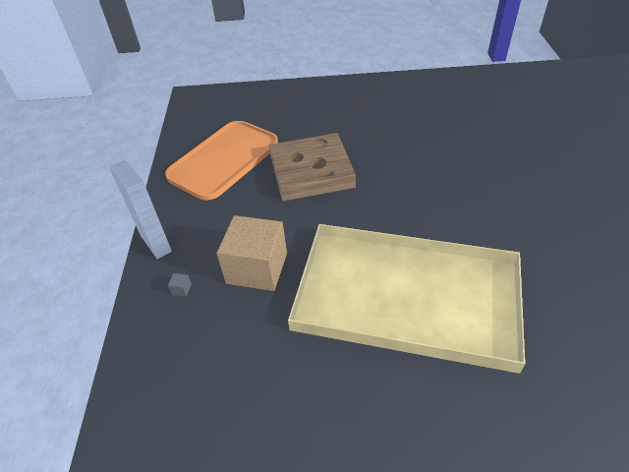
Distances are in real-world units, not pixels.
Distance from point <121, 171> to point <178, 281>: 0.17 meters
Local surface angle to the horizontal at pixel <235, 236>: 0°
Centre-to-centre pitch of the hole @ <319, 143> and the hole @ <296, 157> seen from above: 0.05 meters
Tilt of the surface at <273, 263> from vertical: 0°
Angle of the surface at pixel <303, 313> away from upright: 89°
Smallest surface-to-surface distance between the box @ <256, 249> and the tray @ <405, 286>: 0.04 meters
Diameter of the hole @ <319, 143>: 0.03 meters
